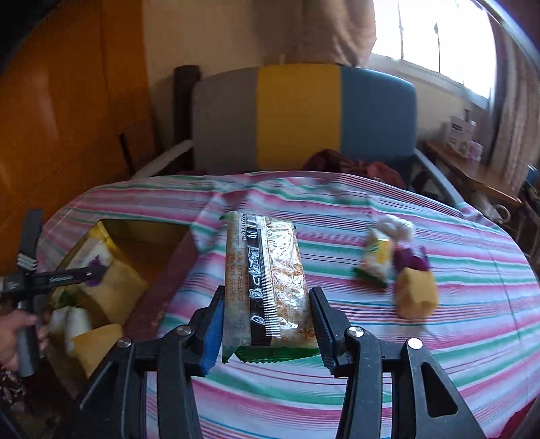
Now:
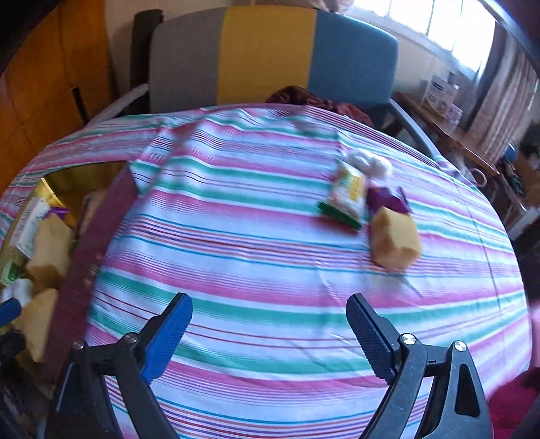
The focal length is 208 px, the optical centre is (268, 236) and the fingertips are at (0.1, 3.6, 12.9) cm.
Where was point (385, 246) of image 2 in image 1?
[406, 302]
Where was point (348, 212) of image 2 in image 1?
[377, 274]
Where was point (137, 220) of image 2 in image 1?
[198, 277]
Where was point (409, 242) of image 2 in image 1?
[427, 296]
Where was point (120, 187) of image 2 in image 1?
[183, 247]
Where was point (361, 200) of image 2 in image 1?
[387, 262]
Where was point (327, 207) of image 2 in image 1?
[359, 271]
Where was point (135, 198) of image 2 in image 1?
[196, 258]
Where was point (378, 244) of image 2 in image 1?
[400, 300]
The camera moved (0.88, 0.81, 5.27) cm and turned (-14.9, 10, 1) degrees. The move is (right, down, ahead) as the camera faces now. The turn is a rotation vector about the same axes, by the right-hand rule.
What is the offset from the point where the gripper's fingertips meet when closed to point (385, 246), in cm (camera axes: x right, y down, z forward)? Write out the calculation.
Match in image 1: (406, 302)
Lens distortion: too large to triangulate
Estimated depth ≈ 20.2 cm
Right of the camera ≈ 12.8 cm
Down from the camera ≈ 1.1 cm
Offset = (right, down, depth) - fingertips = (12.8, 1.1, 20.2) - (0.1, 3.6, 12.9) = (12.7, -2.5, 7.3) cm
If I closed now, would that point be between the fingertips? no
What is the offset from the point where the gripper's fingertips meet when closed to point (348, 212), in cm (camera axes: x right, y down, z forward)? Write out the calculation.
Match in image 1: (377, 274)
Lens distortion: too large to triangulate
Estimated depth ≈ 23.5 cm
Right of the camera ≈ 9.6 cm
Down from the camera ≈ -2.9 cm
Offset = (right, down, depth) - fingertips = (9.6, -2.9, 23.5) - (0.1, 3.6, 12.9) = (9.5, -6.5, 10.6) cm
If I closed now, would that point be between the fingertips? no
